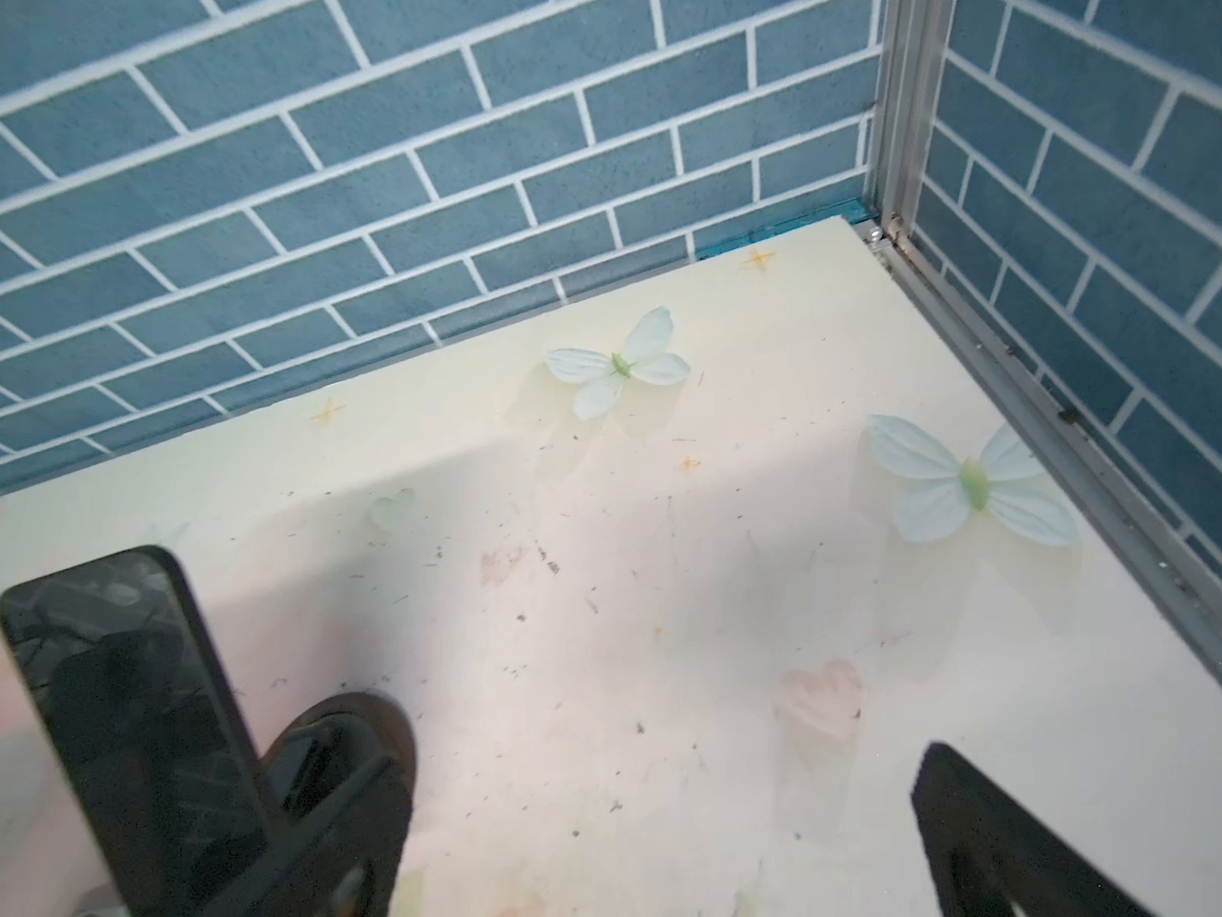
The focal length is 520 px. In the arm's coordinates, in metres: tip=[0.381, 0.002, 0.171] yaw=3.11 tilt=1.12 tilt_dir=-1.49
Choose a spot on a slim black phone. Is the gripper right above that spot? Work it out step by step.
Slim black phone: pixel (103, 632)
Going straight down, the gripper lands at: (731, 841)
Gap right in the picture ≈ -0.203 m
Gap up in the picture ≈ 0.054 m
Picture right, in the arm's axes = (cos(yaw), sin(yaw)) = (cos(3.11), sin(3.11)) = (-1.000, 0.032)
Picture up, in the arm's axes = (-sin(yaw), cos(yaw)) = (-0.032, -1.000)
Move = gap right * picture right + gap up * picture up = -0.203 * (-1.000, 0.032) + 0.054 * (-0.032, -1.000) = (0.201, -0.060) m
Target = tip + move = (0.381, 0.002) + (0.201, -0.060) = (0.582, -0.058) m
Distance to move = sqrt(0.201^2 + (-0.060)^2) = 0.210 m
Lined up (within 0.02 m)? 0.210 >= 0.02, so no
